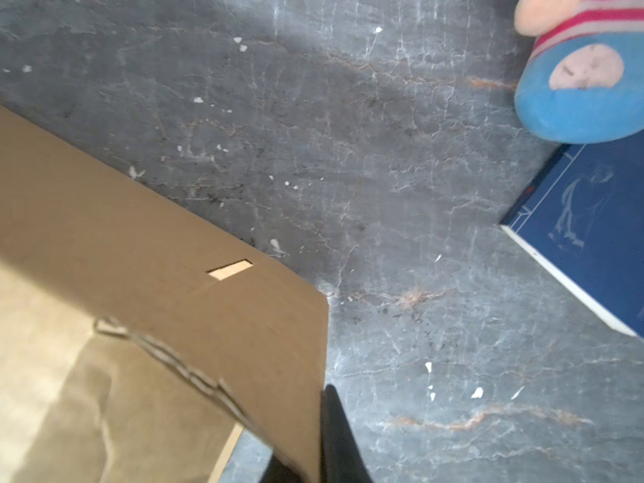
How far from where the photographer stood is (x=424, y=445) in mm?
232

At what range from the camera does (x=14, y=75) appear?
0.687 feet

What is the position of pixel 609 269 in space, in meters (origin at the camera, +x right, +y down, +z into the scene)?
(0.221, 0.020, 0.212)

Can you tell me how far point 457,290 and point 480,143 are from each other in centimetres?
11.3

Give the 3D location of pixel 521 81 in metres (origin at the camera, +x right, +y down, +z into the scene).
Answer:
(0.138, -0.104, 0.191)

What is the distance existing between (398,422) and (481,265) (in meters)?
0.141

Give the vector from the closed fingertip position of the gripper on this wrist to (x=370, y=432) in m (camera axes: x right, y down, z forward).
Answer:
(0.044, 0.101, 0.136)

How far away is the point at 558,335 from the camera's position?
0.229 metres

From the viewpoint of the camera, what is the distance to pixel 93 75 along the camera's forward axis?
8.29 inches

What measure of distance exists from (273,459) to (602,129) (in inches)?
9.69

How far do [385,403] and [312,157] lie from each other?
201mm

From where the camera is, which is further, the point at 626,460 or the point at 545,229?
the point at 626,460

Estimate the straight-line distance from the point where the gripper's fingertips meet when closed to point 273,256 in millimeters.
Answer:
138

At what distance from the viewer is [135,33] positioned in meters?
0.209

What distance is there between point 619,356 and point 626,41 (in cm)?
22.3

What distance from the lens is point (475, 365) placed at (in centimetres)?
22.9

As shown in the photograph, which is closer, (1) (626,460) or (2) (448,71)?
(2) (448,71)

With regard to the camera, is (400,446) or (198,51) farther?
(400,446)

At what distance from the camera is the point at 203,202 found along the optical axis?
218 millimetres

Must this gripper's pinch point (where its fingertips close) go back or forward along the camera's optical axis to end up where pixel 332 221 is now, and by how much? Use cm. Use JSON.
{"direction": "forward", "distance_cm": 12.6}

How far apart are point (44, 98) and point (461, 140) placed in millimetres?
333

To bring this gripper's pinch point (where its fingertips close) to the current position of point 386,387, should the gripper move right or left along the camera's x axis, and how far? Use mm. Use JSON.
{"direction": "right", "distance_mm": 57}

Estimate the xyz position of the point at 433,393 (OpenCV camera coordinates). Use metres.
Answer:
(0.094, 0.120, 0.230)

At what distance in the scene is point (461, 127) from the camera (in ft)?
0.715

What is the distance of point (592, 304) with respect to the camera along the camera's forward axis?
220 millimetres
